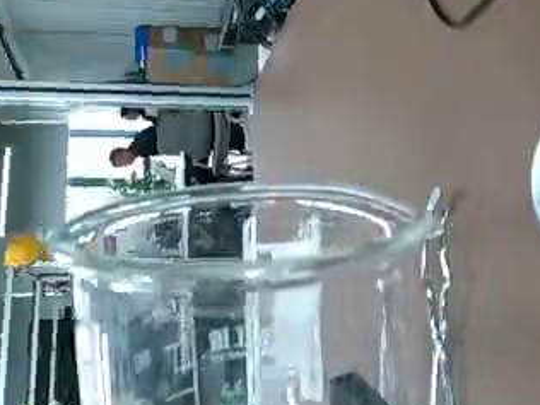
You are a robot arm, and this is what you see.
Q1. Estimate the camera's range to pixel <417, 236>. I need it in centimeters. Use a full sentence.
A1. The estimated depth of pixel <417, 236> from the camera is 11.4 cm.

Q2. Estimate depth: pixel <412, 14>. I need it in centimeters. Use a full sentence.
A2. From where the picture was taken, pixel <412, 14> is about 57.5 cm away.

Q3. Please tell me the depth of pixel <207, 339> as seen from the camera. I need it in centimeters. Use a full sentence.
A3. The distance from the camera to pixel <207, 339> is 10.3 cm.

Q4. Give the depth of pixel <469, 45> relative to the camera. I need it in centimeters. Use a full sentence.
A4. Seen from the camera, pixel <469, 45> lies at a depth of 47.3 cm.

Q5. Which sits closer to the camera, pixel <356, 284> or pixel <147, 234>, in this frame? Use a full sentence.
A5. Depth-wise, of pixel <356, 284> and pixel <147, 234>, the nearer is pixel <356, 284>.

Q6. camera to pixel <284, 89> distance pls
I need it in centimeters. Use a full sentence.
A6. The distance between the camera and pixel <284, 89> comes out to 109.0 cm.

